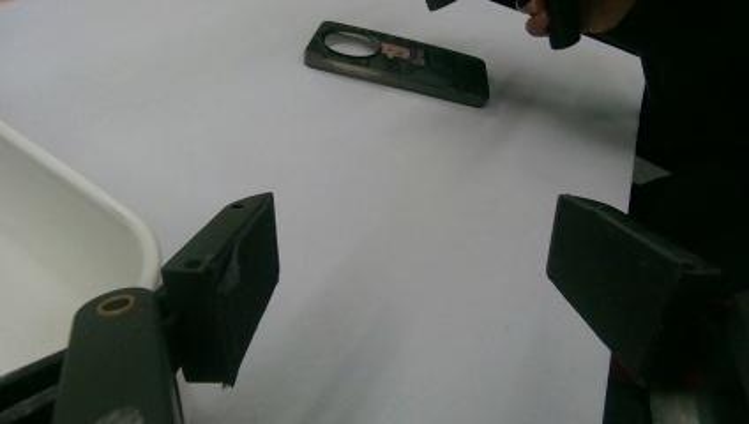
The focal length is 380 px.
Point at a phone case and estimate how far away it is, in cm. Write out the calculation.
Position in the image: (408, 66)
Opposite edges: (311, 41), (486, 84)
Apparent size = sqrt((486 - 311)**2 + (84 - 41)**2) = 180 px
Physical size ~ 16.0 cm
Depth = focal length * physical size / apparent size = 380 * 16.0 / 180 = 33.8 cm
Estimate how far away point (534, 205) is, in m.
0.258
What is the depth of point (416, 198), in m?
0.244
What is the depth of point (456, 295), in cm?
20.1
